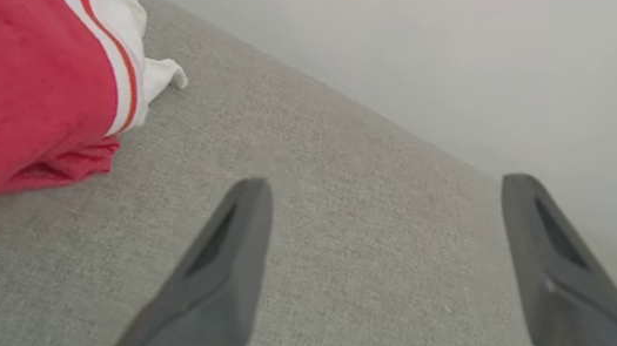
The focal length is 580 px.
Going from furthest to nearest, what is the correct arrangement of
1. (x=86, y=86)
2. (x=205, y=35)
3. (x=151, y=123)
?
1. (x=205, y=35)
2. (x=151, y=123)
3. (x=86, y=86)

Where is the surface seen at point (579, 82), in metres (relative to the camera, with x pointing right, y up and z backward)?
(0.269, 0.088, -0.541)

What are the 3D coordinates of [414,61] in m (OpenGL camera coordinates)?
(0.101, 0.107, -0.546)

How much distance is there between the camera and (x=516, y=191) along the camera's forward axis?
9.5 centimetres

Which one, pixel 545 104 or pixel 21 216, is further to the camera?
pixel 545 104

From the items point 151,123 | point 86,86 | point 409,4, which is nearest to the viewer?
point 86,86

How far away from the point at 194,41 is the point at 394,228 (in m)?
0.174

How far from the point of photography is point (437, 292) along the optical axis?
0.306 m

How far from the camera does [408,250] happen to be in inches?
12.60

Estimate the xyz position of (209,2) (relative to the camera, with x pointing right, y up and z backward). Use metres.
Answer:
(-0.090, 0.155, -0.531)

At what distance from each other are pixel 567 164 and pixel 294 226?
427mm

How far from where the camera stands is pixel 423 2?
0.506 metres

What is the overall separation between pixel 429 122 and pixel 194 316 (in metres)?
0.530

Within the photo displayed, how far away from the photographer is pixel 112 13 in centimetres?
24.6

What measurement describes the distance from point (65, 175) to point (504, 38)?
0.408 m

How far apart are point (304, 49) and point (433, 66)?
125 millimetres

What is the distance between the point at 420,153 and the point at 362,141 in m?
0.049

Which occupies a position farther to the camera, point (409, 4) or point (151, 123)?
point (409, 4)

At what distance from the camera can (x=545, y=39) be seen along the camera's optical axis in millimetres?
516

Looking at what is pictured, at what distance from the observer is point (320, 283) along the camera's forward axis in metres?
0.277

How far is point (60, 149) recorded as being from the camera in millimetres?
217

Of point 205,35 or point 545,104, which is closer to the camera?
point 205,35

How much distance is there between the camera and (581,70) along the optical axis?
1.747ft
